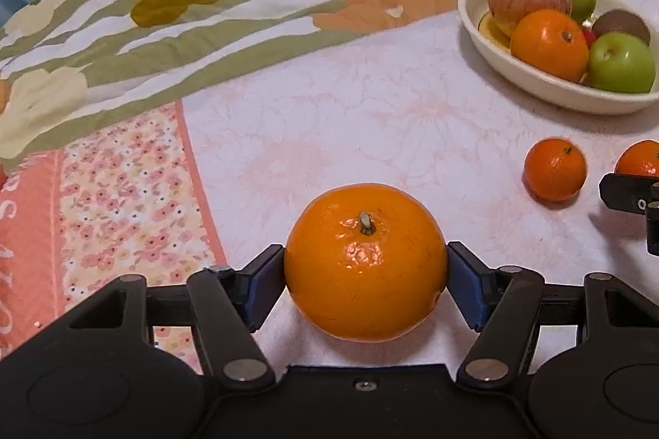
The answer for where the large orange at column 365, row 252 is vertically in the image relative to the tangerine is down.
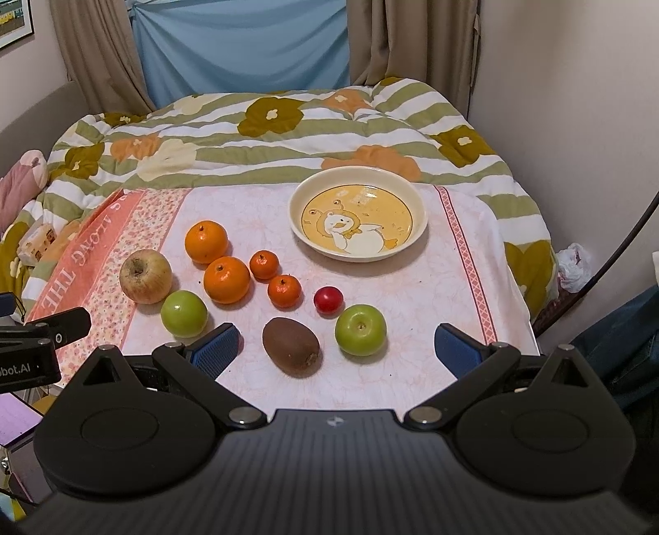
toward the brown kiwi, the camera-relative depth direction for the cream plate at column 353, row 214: closer
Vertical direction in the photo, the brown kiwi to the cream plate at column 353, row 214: up.
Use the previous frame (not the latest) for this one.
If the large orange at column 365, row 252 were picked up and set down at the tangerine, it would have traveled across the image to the right.
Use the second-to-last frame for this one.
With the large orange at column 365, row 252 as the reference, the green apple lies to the right in the picture.
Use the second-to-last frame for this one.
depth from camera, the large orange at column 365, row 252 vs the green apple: closer
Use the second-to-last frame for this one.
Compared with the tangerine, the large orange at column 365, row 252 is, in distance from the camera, closer.
